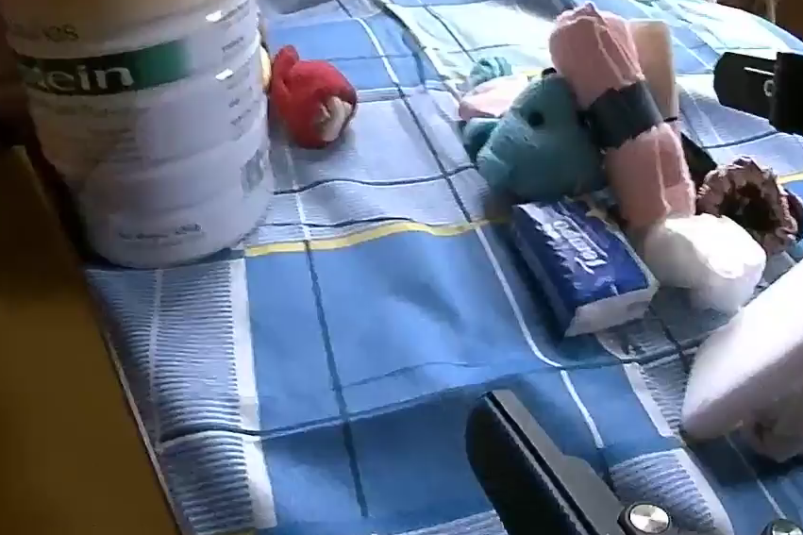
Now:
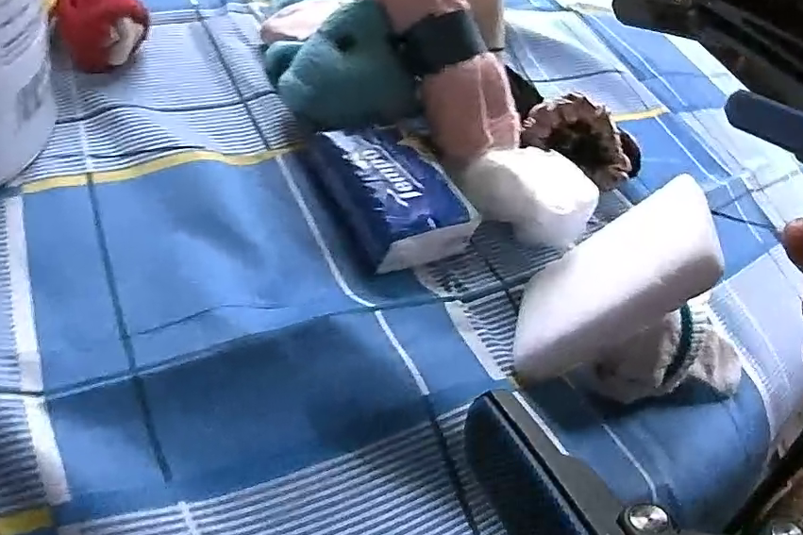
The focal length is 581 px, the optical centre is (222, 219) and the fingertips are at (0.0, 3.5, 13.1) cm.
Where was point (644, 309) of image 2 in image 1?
[797, 367]
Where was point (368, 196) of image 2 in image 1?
[558, 264]
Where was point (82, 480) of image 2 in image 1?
[288, 510]
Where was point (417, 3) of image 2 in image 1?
[598, 78]
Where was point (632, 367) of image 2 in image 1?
[787, 425]
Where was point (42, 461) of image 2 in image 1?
[254, 491]
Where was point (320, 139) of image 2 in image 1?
[516, 211]
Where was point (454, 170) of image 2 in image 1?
[636, 239]
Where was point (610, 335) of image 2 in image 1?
[767, 393]
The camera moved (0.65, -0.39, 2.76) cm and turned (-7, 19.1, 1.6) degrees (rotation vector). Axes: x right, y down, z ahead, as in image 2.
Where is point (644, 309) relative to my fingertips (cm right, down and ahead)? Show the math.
Same point in image 1: (797, 367)
Lens distortion: too large to triangulate
Estimated depth ≈ 16.5 cm
Right of the camera ≈ 15.1 cm
Down from the camera ≈ 3.2 cm
From the fingertips = (right, down, depth) - fingertips = (15.1, 3.2, 16.5) - (0.0, 3.5, 13.1) = (15.1, -0.3, 3.4) cm
Would closing now pinch that exact spot? no
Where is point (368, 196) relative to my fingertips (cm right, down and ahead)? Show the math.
Same point in image 1: (558, 264)
Lens distortion: too large to triangulate
Estimated depth ≈ 25.1 cm
Right of the camera ≈ 6.5 cm
Down from the camera ≈ -1.0 cm
From the fingertips = (right, down, depth) - fingertips = (6.5, -1.0, 25.1) - (0.0, 3.5, 13.1) = (6.5, -4.5, 12.0) cm
Would closing now pinch that exact spot? no
